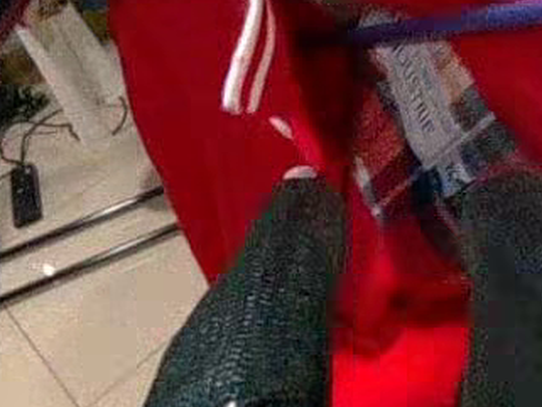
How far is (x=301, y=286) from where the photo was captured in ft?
0.238

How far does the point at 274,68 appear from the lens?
15.8 centimetres

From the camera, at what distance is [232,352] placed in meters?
0.065

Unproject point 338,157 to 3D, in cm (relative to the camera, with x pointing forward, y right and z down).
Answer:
(19.9, 2.0, -1.3)

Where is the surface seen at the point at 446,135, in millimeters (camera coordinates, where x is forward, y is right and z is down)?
(183, 48, -18)

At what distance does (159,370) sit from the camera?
0.070m

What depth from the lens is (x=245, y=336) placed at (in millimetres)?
66

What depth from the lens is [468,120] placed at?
0.177m

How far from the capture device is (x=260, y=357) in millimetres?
64

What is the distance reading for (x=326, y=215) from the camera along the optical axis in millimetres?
85

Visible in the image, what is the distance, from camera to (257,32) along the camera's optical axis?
141 mm
